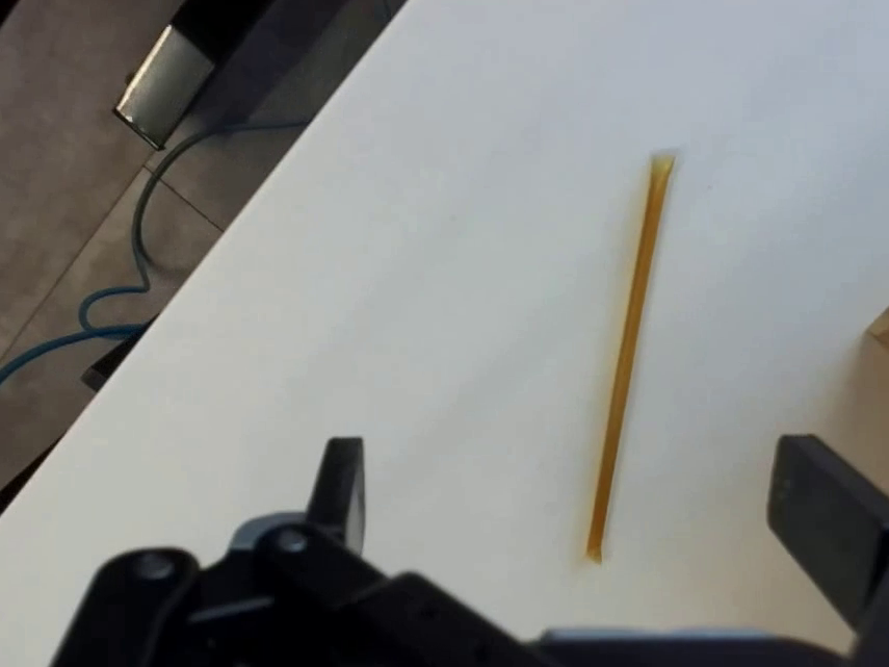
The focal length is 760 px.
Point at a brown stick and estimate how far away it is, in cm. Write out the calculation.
Location: (629, 358)
Edges: (590, 559), (664, 153)
Size in the image = sqrt((664 - 590)**2 + (559 - 153)**2) = 413 px
True size ~ 16.6 cm
Distance = focal length * true size / size in the image = 760 * 16.6 / 413 = 30.5 cm
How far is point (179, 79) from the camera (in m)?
1.01
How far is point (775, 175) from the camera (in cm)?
27.1
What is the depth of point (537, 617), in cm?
33.3
